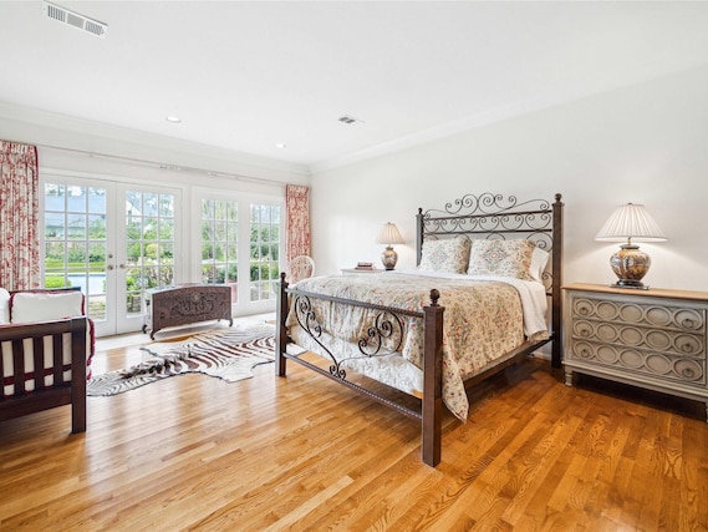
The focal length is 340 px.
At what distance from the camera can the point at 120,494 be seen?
57.0 inches

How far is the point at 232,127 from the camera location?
3999mm

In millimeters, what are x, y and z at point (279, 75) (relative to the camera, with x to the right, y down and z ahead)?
(-634, -1598, 2818)

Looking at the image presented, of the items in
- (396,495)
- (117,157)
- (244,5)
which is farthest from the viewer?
(117,157)

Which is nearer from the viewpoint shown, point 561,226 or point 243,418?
point 243,418

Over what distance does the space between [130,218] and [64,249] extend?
30.2 inches

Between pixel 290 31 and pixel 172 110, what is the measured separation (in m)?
1.91

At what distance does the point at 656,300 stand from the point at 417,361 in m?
1.78

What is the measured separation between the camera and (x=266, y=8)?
2.05m

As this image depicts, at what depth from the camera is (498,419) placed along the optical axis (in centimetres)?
222

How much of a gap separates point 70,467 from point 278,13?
277 centimetres

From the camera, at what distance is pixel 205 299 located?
427 cm

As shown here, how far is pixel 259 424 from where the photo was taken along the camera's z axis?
206cm

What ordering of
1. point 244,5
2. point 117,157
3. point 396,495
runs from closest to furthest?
point 396,495
point 244,5
point 117,157

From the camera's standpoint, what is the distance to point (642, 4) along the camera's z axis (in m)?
2.12

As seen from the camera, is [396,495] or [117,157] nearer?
[396,495]

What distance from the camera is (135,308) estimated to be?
13.8 feet

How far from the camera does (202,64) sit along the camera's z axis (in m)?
2.62

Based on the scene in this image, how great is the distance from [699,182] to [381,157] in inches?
127

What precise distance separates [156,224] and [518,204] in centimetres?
435

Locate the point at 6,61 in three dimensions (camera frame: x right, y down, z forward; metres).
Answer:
(-2.71, -1.59, 2.51)

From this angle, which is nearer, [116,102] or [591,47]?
[591,47]

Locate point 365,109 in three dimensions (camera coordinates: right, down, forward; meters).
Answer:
(0.11, -1.64, 3.55)
